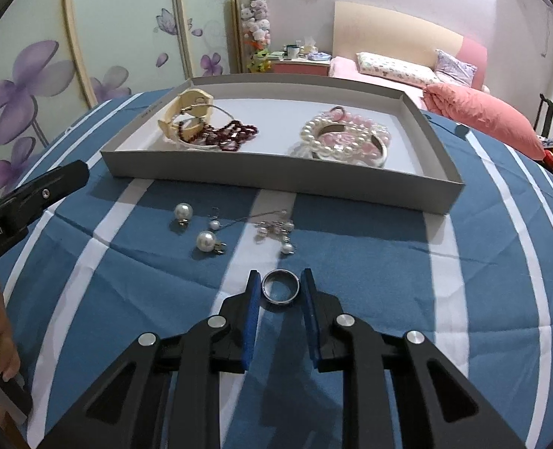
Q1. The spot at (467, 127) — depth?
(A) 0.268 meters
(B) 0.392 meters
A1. A

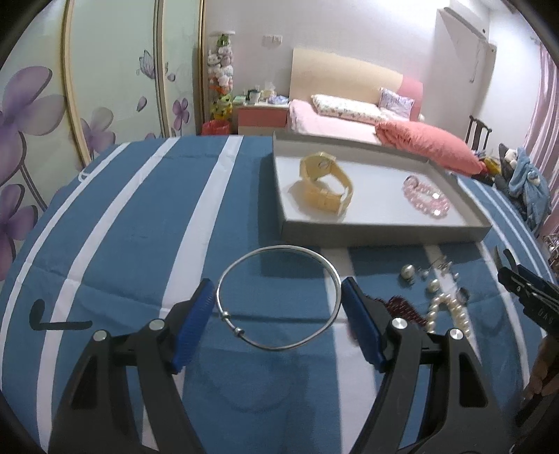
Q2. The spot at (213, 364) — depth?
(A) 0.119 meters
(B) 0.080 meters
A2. A

